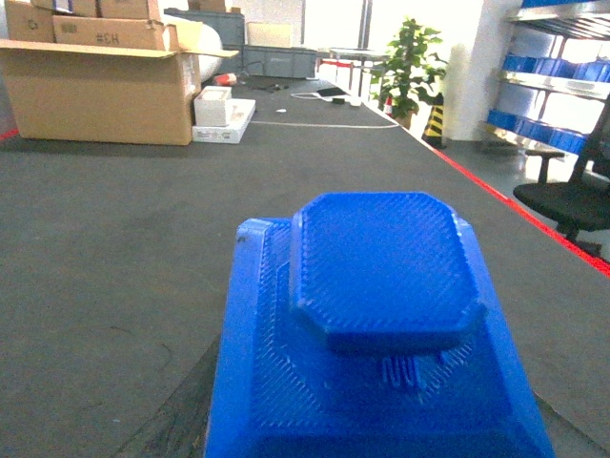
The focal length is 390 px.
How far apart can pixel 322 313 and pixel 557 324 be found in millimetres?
541

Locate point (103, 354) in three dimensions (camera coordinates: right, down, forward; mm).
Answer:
(-220, 123, 399)

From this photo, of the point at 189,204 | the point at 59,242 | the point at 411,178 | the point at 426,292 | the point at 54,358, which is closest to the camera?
the point at 426,292

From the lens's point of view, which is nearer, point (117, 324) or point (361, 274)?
point (361, 274)

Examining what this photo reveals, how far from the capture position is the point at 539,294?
555 mm

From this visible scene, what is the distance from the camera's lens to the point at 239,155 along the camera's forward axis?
41.74 inches

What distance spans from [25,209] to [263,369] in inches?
32.10

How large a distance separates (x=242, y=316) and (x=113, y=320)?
445 millimetres

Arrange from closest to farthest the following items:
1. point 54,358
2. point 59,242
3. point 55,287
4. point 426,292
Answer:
point 426,292 < point 54,358 < point 55,287 < point 59,242

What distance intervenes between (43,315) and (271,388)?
495 millimetres

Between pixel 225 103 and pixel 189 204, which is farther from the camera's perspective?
pixel 225 103

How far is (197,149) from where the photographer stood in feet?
3.570

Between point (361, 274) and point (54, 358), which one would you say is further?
point (54, 358)

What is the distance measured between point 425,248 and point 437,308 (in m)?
0.012

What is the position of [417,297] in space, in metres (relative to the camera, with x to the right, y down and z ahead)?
(0.017, 0.010, 0.062)

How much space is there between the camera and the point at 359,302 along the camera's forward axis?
0.204 ft

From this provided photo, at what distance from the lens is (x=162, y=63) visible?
3.259ft

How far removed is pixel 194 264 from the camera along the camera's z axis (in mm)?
565

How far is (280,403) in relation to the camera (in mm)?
63

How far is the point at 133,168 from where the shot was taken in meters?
0.923

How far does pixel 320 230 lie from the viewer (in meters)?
0.068

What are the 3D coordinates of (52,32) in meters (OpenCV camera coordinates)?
(-0.679, -0.530, 0.999)

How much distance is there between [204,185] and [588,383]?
2.447 ft
